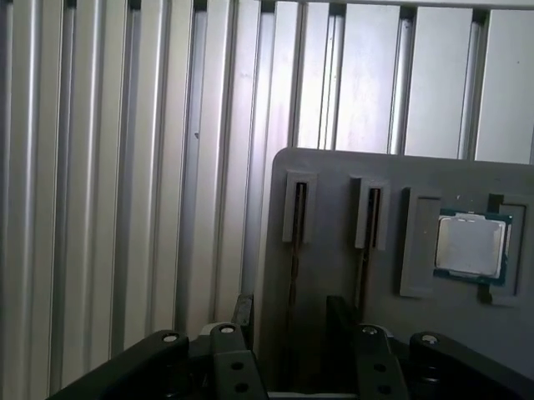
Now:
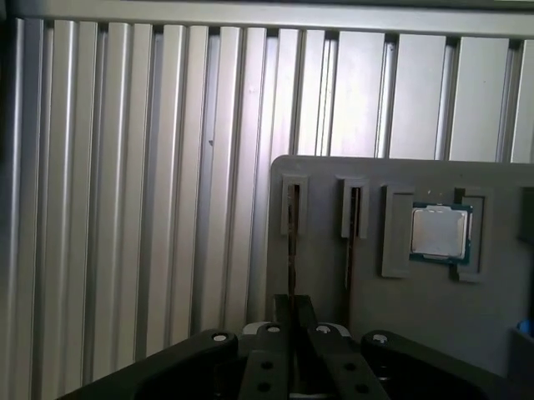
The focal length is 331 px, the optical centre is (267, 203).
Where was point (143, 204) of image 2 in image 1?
[118, 206]
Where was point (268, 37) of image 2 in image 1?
[262, 12]
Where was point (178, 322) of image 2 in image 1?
hidden
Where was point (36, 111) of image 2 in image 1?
out of view
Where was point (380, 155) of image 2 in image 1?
[393, 150]
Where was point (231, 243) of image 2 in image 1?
[219, 252]
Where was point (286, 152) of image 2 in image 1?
[285, 145]
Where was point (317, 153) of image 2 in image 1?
[320, 147]
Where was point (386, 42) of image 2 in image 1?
[401, 18]
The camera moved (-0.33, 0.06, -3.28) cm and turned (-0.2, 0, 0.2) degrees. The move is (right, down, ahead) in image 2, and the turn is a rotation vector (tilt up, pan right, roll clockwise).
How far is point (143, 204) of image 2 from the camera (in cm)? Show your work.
In image 1: (118, 206)
Lens distortion: small
Corrected for the turn = (118, 206) rotated by (0.2, 0, -0.2) degrees = (118, 205)
Disparity in x = 118 - 143 = -25 px
Pixels from centre = 118 - 267 = -149 px
Depth = (focal length * move right - pixels from centre * move ahead) / disparity = (331 * (-0.33) - (-149) * (-3.28)) / (-25) = (-109.23 - 488.72) / (-25) = -597.95 / (-25) = 23.9 cm
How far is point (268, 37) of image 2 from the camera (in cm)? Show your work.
In image 1: (262, 12)
Lens distortion: small
Corrected for the turn = (262, 12) rotated by (0.2, 0, -0.2) degrees = (261, 10)
Disparity in y = 10 - 37 = -27 px
Pixels from centre = 10 - 203 = -193 px
Depth = (focal length * move down - pixels from centre * move ahead) / disparity = (331 * 0.06 - (-193) * (-3.28)) / (-27) = (19.86 - 633.04) / (-27) = -613.18 / (-27) = 22.7 cm
